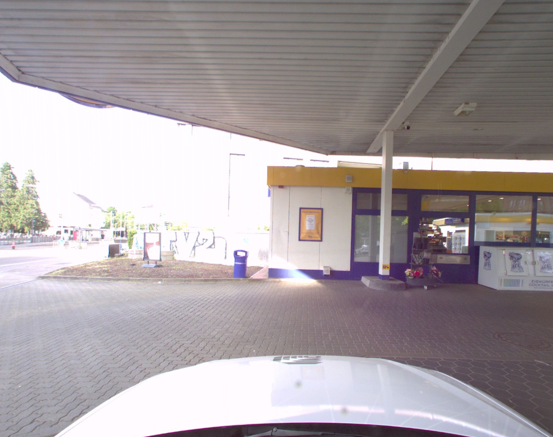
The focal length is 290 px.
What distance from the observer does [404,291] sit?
289 inches

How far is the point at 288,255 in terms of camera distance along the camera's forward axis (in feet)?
30.5

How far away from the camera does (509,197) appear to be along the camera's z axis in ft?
31.6

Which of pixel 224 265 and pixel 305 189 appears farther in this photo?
pixel 224 265

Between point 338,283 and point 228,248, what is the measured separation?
333 inches

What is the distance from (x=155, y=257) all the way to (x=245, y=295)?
7.65 metres

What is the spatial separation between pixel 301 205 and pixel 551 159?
9265 mm

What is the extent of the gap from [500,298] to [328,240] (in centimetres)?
473

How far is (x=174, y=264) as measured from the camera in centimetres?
1556

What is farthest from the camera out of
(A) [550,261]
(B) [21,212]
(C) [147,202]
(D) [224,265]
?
(B) [21,212]

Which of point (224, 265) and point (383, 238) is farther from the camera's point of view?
point (224, 265)

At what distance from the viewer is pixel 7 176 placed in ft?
223

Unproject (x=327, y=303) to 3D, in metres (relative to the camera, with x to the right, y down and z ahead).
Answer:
(1.16, 1.88, 6.36)

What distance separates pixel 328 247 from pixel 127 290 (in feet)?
20.0

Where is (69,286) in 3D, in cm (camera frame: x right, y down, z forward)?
(-651, 216, 955)

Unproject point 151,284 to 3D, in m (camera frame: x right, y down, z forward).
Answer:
(-3.96, 2.08, 9.49)

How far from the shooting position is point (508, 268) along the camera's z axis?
7.78 meters

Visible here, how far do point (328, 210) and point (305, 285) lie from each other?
2.52 metres

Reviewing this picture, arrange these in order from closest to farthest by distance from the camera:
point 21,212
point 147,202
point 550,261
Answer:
point 550,261 → point 147,202 → point 21,212

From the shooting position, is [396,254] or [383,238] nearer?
[383,238]

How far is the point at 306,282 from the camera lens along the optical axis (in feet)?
28.5

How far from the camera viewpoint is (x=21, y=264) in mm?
17607

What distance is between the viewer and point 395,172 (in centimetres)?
913
